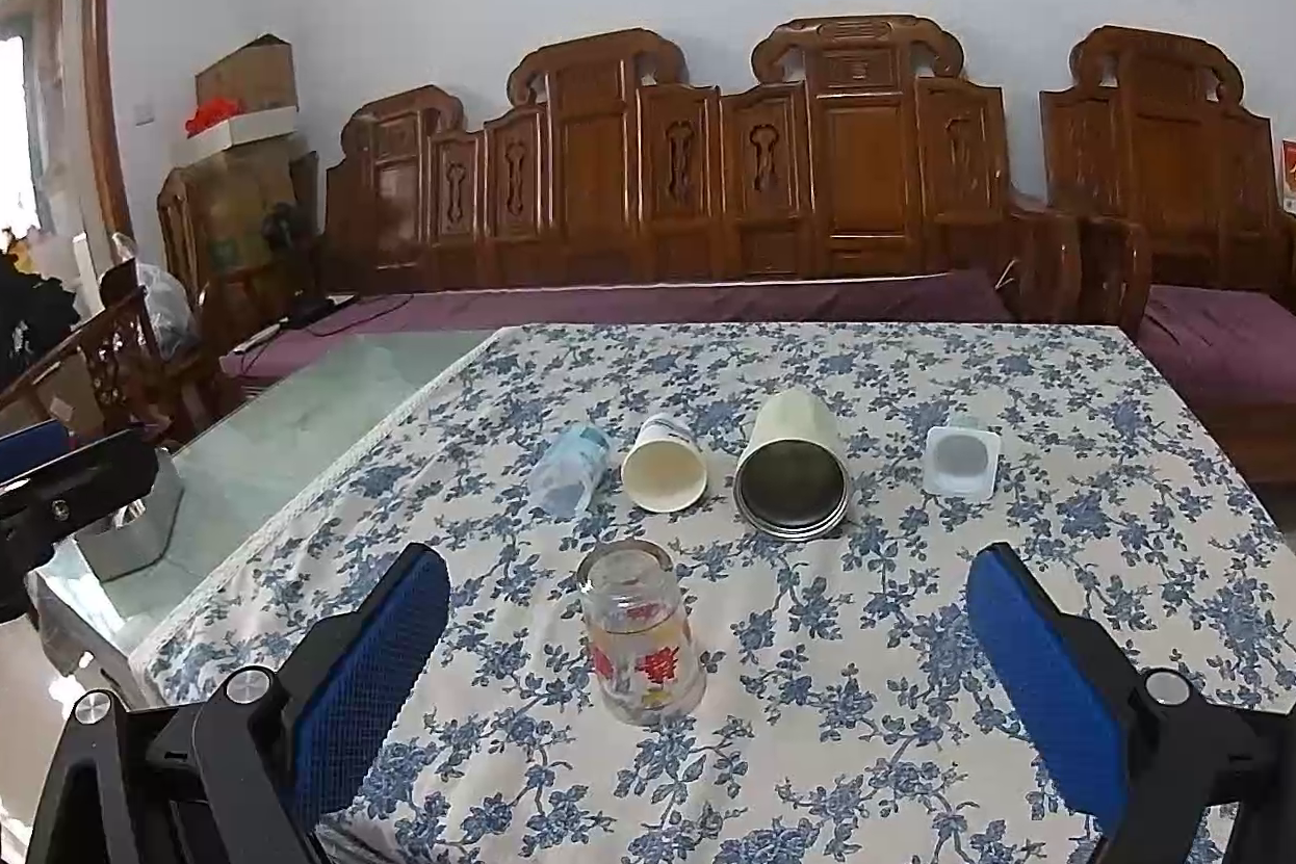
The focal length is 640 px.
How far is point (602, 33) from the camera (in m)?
1.57
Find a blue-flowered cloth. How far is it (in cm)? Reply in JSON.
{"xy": [853, 810], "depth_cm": 27.9}
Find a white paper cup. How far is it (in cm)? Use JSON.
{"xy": [662, 472], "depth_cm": 54.7}
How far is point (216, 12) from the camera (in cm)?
181.8
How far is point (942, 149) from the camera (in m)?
1.41
